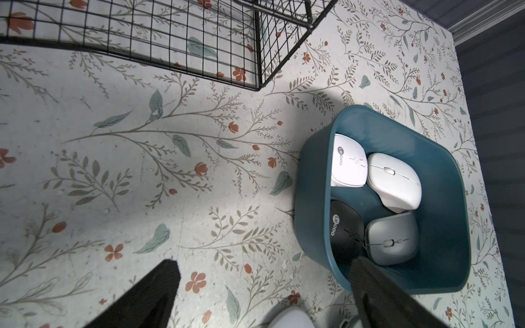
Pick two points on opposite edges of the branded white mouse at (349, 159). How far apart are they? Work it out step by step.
Physical span ≈ 5.6 cm
Endpoints: (348, 186), (351, 138)
Span in pixels = √((351 − 348)² + (186 − 138)²) = 48 px
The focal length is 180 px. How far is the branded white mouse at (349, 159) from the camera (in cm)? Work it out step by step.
Distance from the camera = focal length × physical span ÷ span in pixels = 180 × 5.6 ÷ 48 = 21.0 cm
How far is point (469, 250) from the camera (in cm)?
22.3
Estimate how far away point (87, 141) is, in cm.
14.3
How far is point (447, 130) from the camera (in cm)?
39.2
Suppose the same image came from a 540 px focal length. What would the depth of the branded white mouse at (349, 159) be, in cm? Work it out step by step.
Distance from the camera = focal length × physical span ÷ span in pixels = 540 × 5.6 ÷ 48 = 63.0 cm
